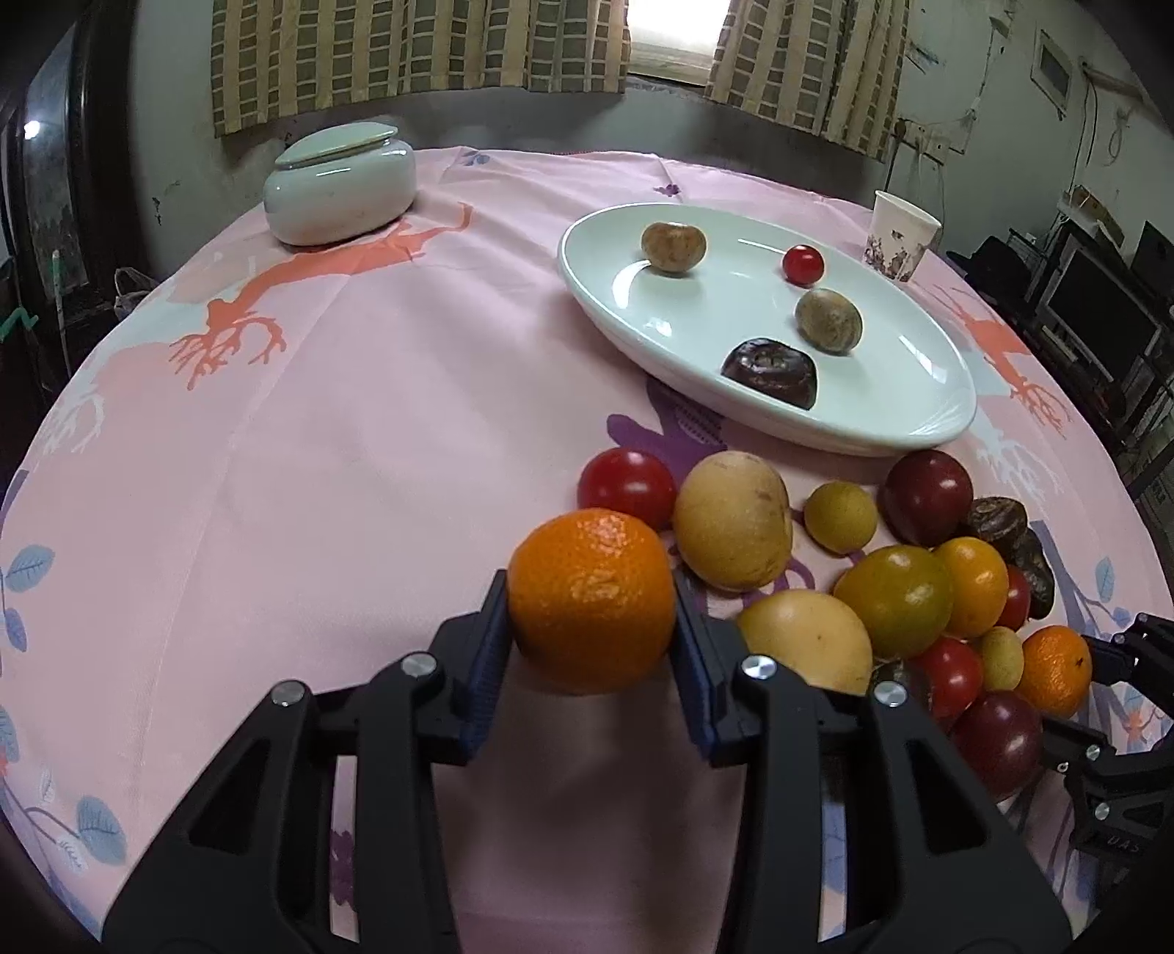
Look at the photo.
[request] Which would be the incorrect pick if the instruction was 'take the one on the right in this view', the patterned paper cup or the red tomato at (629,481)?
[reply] the red tomato
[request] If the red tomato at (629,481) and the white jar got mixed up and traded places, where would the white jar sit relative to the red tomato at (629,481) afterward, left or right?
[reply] right
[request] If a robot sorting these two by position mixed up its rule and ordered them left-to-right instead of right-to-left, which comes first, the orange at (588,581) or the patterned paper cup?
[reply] the orange
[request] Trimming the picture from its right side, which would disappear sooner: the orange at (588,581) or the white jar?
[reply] the orange
